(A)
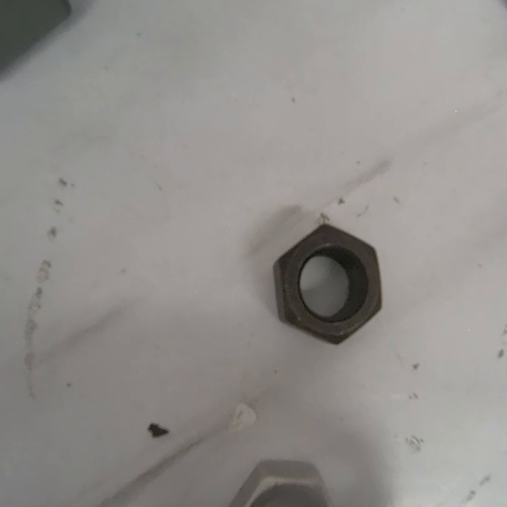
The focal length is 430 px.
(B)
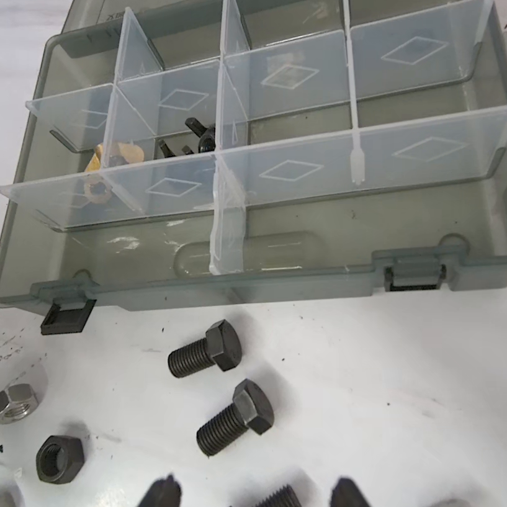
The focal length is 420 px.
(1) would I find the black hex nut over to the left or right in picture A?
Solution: Right.
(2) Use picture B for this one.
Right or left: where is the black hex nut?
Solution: Left.
